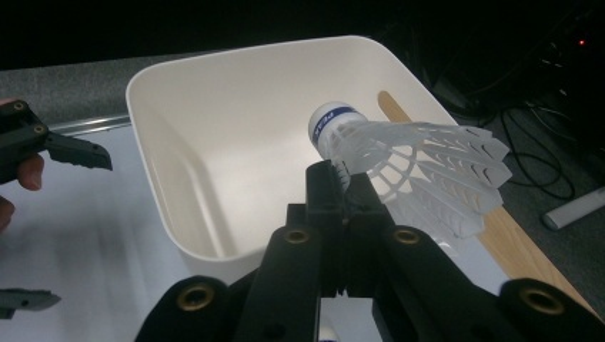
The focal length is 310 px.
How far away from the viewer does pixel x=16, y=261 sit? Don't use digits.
twenty-nine centimetres
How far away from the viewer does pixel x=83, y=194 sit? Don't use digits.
thirty-four centimetres
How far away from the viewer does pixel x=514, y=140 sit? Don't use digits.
one hundred fifty-two centimetres
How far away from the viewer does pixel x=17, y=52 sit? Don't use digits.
one hundred three centimetres
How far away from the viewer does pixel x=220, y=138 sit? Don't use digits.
thirty-six centimetres
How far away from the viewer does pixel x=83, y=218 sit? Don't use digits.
thirty-two centimetres
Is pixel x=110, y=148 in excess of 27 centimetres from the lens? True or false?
true
